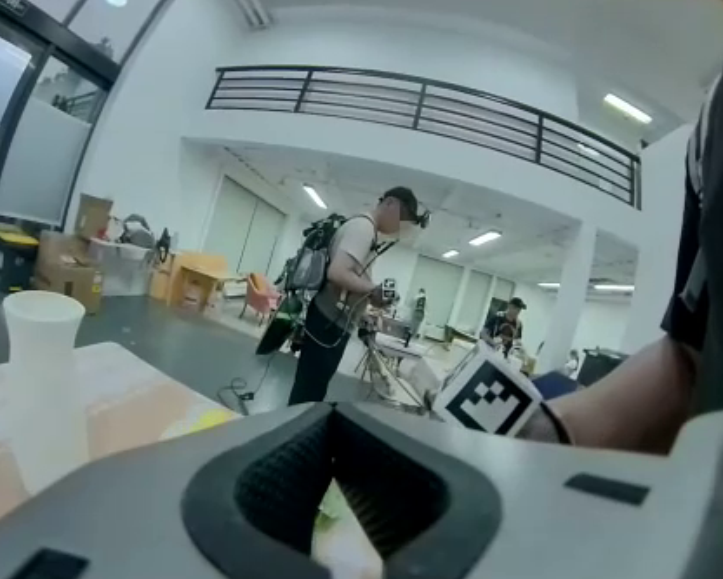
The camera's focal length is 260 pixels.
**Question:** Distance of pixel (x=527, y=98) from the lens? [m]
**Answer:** It's 2.708 m away.

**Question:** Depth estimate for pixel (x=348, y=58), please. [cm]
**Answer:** The depth is 288.4 cm.

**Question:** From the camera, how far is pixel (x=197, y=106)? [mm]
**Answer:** About 2942 mm.

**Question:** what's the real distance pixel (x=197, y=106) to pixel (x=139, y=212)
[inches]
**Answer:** 72.8 in or so.

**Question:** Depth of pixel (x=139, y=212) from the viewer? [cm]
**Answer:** About 270.0 cm from the camera.

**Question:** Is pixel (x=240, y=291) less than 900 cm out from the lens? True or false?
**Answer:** true

